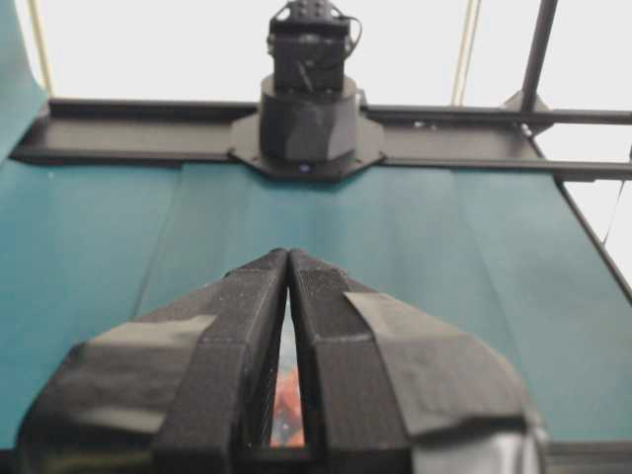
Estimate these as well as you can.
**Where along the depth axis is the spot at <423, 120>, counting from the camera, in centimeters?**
Approx. 90.9 centimeters.

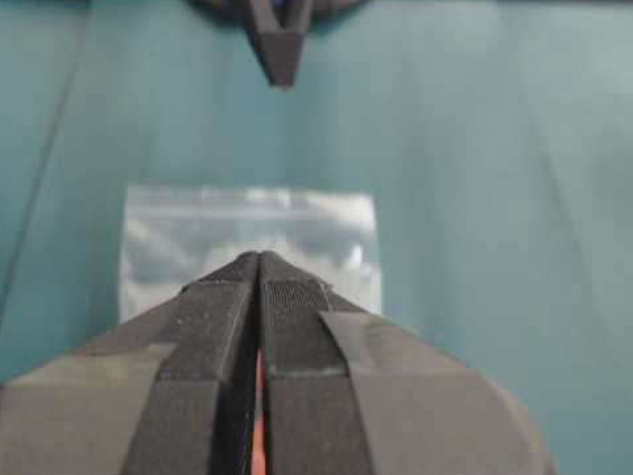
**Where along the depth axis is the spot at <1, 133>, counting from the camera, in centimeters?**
Approx. 53.3 centimeters.

